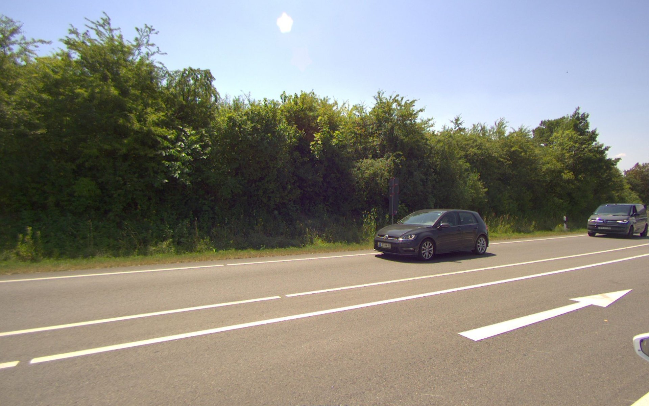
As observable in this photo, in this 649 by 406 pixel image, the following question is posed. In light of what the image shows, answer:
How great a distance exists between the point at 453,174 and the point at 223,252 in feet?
54.4

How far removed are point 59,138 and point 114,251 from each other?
430cm

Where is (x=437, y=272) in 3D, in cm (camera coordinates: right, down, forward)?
(246, 144, 742)

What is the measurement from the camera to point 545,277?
7.08m

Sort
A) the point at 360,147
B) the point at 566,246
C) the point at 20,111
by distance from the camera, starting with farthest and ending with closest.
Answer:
the point at 360,147
the point at 566,246
the point at 20,111

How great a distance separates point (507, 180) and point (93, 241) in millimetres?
26898

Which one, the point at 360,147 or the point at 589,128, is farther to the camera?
the point at 589,128

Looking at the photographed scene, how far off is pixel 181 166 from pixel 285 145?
5.06m

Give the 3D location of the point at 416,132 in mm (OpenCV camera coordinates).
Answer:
(5036, -3902, 18641)

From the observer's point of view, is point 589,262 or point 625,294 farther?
point 589,262

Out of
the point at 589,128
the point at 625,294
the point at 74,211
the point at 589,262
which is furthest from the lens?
the point at 589,128

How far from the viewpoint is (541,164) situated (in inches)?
1105

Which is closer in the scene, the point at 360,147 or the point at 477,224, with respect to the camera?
the point at 477,224

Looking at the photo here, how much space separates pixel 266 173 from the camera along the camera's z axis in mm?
14712

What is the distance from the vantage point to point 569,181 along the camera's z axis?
97.5 feet

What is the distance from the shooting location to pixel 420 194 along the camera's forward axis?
1903 cm

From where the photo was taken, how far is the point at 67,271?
7143 millimetres

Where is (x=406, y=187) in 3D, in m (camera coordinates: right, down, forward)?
(4.34, -0.95, 18.19)

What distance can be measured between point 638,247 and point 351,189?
38.2ft

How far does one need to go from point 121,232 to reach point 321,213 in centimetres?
758

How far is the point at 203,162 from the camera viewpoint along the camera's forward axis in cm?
1256

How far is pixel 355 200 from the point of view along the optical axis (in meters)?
17.3

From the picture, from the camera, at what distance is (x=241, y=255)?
30.9 ft
